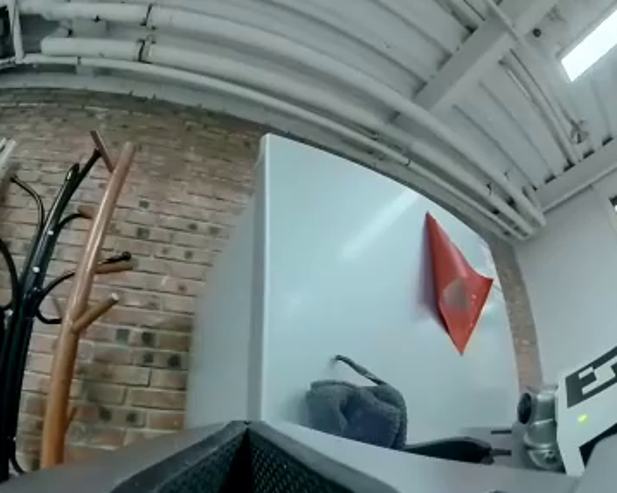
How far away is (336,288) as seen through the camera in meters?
0.242

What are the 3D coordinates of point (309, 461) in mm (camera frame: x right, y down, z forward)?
(3, 61, 61)

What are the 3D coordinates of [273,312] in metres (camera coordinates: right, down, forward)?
(-0.026, 0.051, 0.197)

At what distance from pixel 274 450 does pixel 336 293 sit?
173 millimetres

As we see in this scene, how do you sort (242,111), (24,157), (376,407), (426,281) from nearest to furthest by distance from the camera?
(376,407)
(426,281)
(24,157)
(242,111)

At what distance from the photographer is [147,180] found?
34.27 inches

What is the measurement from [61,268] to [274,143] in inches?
30.27

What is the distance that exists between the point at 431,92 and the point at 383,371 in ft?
6.047

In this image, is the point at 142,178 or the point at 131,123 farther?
the point at 131,123

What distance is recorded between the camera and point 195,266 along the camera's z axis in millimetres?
808

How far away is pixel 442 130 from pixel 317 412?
1703 millimetres

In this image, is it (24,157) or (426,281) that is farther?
(24,157)

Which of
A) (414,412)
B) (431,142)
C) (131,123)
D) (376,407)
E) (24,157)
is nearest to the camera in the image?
(376,407)

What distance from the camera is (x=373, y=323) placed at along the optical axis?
246mm

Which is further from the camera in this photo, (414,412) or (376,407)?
(414,412)

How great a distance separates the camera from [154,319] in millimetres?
657

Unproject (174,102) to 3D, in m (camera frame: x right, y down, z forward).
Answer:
(-0.622, -0.755, 1.154)

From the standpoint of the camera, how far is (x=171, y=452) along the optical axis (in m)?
0.056

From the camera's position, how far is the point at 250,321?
204mm

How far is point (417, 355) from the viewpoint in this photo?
0.856ft

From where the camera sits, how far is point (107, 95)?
0.982 metres

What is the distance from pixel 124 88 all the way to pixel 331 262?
4.769 feet

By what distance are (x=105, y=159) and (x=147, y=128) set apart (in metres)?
0.742
